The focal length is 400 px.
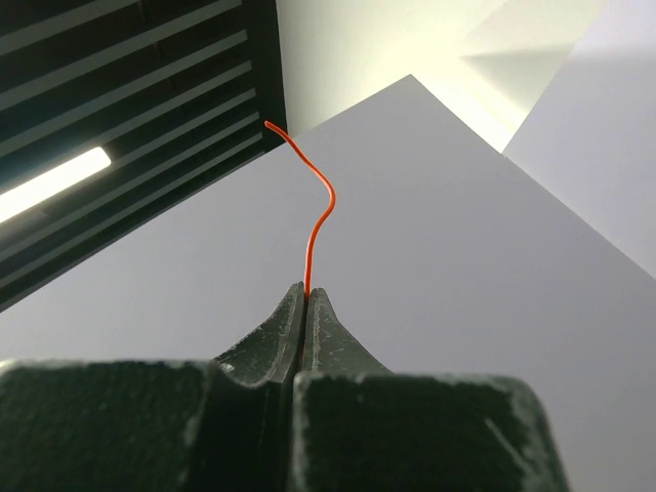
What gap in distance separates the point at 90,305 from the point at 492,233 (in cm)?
84.2

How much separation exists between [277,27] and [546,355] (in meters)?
1.82

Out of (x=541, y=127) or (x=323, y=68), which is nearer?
(x=541, y=127)

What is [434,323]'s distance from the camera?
0.78m

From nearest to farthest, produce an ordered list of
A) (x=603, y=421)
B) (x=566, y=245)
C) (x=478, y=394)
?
(x=478, y=394)
(x=603, y=421)
(x=566, y=245)

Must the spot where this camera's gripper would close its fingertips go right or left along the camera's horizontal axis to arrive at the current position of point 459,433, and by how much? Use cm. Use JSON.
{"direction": "right", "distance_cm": 1.6}

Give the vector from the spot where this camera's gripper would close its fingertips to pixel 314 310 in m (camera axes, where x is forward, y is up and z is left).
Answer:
(-0.033, 0.000, -0.002)

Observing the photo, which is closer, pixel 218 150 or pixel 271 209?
pixel 271 209

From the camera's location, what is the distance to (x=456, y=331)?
77.5 cm

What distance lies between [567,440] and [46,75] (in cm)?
190.4

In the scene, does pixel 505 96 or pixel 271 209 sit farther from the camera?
pixel 505 96

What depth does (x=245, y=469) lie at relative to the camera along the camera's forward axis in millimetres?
53

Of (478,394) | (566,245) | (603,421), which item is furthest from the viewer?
(566,245)

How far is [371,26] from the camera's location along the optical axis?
53.73 inches

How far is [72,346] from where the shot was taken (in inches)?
29.00

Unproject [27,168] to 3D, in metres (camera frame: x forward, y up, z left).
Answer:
(1.675, 0.338, 1.265)

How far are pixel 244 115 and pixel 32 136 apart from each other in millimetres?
1010

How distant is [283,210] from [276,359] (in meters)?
0.81

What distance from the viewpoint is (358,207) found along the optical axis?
2.949ft

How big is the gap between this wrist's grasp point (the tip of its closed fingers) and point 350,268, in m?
0.68

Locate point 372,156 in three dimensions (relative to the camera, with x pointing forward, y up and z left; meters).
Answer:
(0.967, 0.222, -0.111)

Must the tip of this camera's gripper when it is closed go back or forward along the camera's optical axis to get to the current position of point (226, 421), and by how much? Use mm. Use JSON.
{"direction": "back", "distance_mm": 107}

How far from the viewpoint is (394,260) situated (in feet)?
2.76

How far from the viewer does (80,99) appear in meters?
1.60

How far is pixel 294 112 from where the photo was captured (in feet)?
7.31

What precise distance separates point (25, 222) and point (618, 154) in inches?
90.10

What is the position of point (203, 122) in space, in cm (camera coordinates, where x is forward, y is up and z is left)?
(205.4, 64.8, 63.3)
